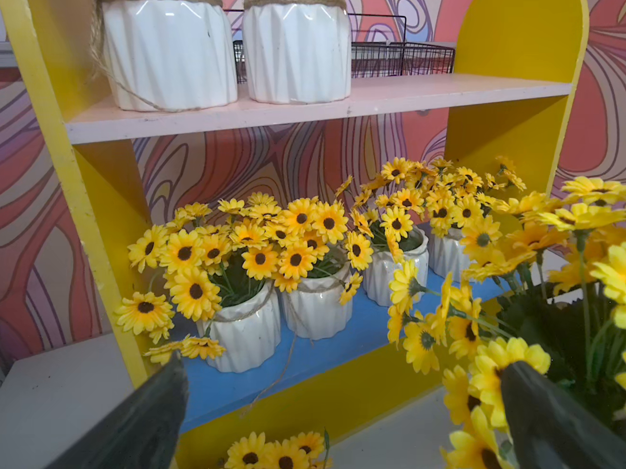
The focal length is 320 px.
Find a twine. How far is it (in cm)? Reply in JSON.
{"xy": [284, 0], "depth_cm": 22.7}
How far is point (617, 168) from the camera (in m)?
0.709
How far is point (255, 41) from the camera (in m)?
0.244
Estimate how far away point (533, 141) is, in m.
0.439
